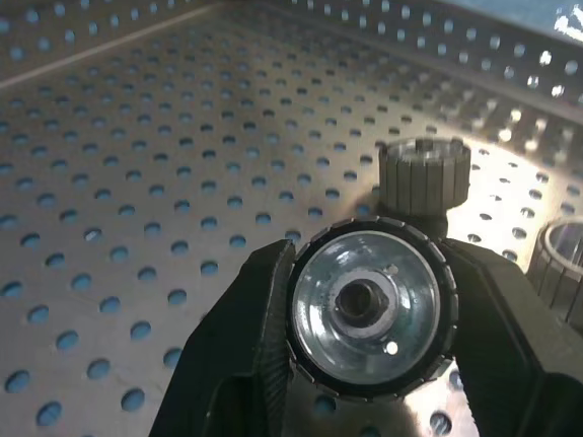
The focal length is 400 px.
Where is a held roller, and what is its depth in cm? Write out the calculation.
Location: (367, 311)
Edge pixels: (372, 218), (372, 398)
Apparent size = 398 − 218 = 180 px
Real size ≈ 4.1 cm
Depth = focal length × real size ÷ apparent size = 400 × 4.1 ÷ 180 = 9.1 cm
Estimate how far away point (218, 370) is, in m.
0.062
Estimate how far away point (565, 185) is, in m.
0.205
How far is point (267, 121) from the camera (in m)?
0.227
